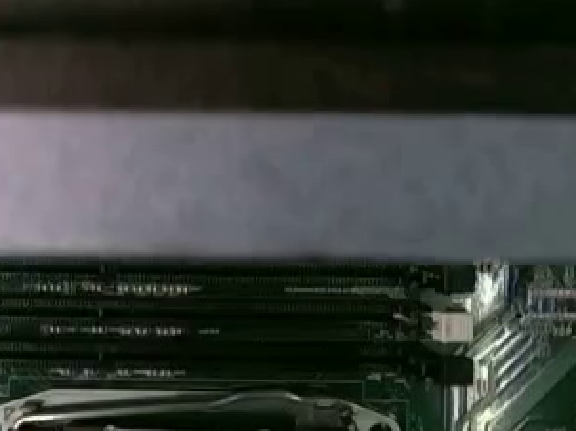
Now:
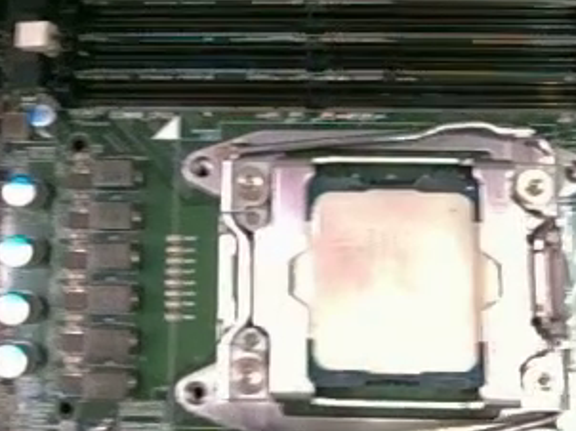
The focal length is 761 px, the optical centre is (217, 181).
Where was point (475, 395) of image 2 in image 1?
out of view
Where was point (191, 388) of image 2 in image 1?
out of view
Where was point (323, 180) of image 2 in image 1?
out of view
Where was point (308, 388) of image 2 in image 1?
out of view
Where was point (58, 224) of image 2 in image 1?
out of view
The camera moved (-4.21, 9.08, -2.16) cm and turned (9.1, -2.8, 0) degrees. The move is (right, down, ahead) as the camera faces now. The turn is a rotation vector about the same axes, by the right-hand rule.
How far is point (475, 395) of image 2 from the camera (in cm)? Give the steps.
Same point in image 1: out of view, so can't triangulate
Estimated depth ≈ 17.7 cm
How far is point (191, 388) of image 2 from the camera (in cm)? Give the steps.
Same point in image 1: out of view, so can't triangulate
Estimated depth ≈ 18.5 cm
